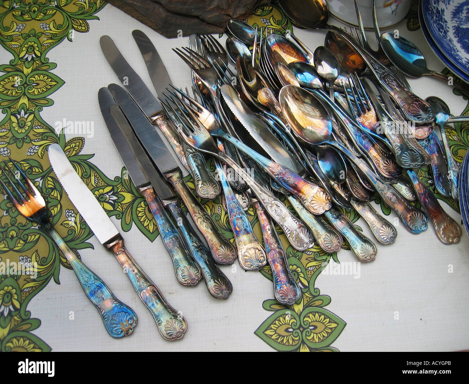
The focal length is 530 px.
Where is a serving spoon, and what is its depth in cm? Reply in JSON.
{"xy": [321, 133], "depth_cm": 54.6}
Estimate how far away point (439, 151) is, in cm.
55.9
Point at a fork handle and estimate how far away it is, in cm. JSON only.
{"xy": [99, 293], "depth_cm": 48.2}
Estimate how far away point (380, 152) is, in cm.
54.8
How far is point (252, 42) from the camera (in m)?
0.628
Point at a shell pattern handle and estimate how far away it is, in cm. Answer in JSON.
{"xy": [290, 180], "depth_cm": 52.1}
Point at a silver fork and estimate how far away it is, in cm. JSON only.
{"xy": [261, 192], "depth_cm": 52.0}
